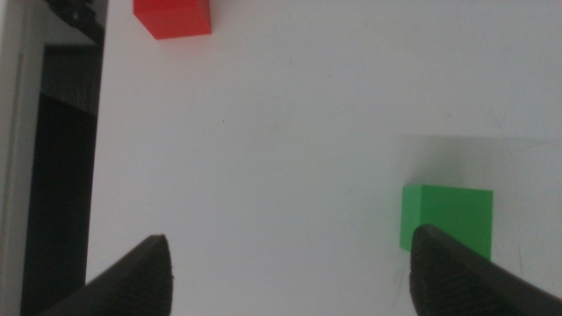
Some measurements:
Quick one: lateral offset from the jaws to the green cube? Should be 11.3 cm to the right.
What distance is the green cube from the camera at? The green cube sits about 28.0 cm away.
